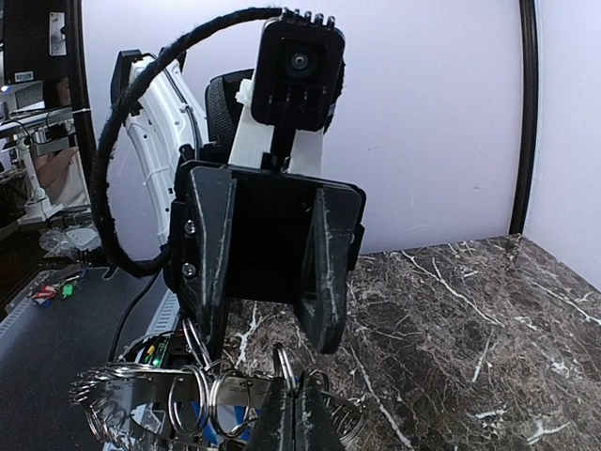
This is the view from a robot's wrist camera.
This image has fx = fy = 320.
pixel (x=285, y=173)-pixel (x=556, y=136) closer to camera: pixel (x=285, y=173)
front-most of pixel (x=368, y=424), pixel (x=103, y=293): pixel (x=368, y=424)
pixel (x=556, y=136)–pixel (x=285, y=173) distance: 74.4 cm
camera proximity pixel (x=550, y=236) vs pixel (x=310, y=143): pixel (x=310, y=143)
